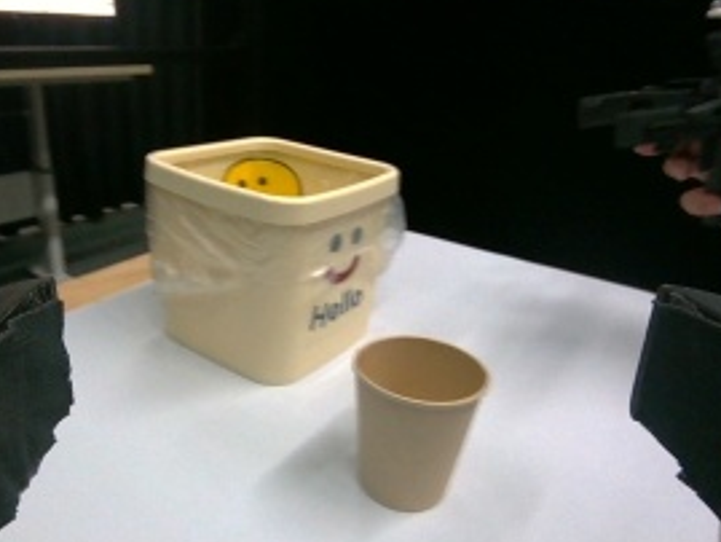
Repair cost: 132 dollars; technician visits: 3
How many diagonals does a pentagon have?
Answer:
A pentagon has five diagonals.
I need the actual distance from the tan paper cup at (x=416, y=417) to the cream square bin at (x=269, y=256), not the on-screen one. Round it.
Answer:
15 centimetres
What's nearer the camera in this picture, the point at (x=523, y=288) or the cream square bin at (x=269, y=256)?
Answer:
the cream square bin at (x=269, y=256)
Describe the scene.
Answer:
A cream bin with a smiling face and the word "Hello" stands on a white tabletop, with an empty tan paper cup in front of it. A clear plastic liner hangs over the bin's sides, and a yellow smiley face shows inside it. Dark gripper jaws frame the view, and part of a hand is visible at the right against a dark background.
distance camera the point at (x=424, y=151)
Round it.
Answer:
105 centimetres
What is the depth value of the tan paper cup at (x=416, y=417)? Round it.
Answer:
30 centimetres
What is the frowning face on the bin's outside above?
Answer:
The face on the bin's outside is smiling, not frowning, and it is above the word "Hello".
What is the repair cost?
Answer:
The repair cost is 132 dollars.
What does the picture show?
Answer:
It shows a cream bin and a tan paper cup on a white table, seen between two dark gripper jaws.
